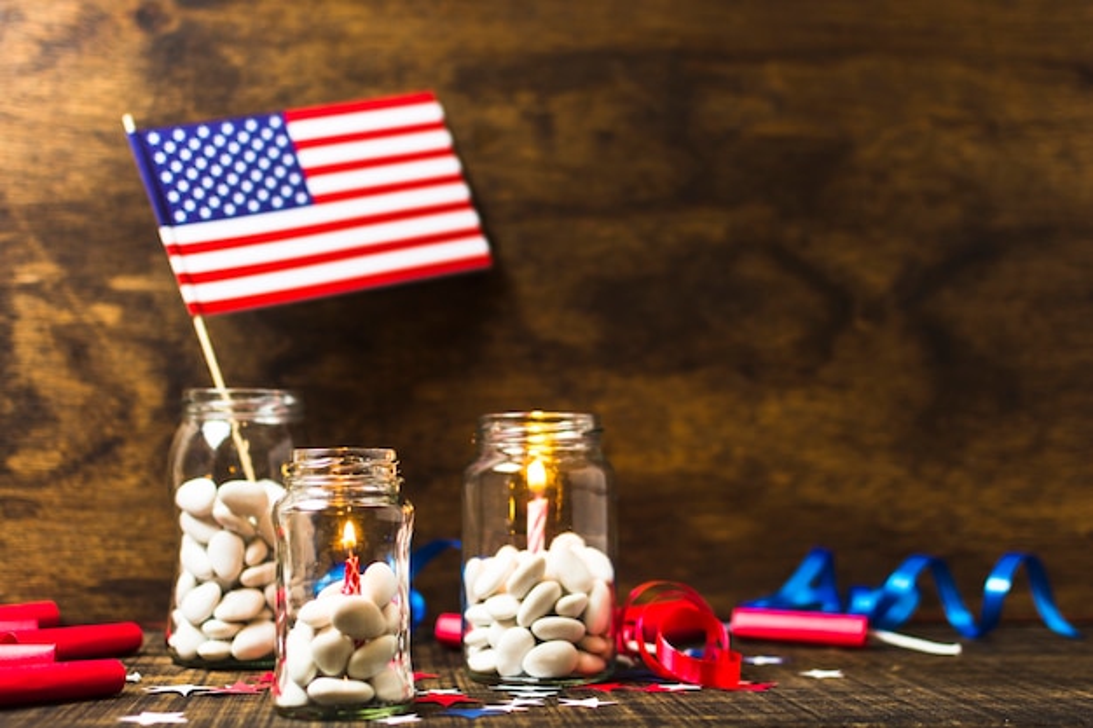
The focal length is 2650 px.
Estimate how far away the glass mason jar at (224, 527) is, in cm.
109.8
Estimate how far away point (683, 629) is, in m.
1.110
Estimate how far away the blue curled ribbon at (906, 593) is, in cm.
120.7
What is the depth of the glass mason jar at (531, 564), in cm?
108.0
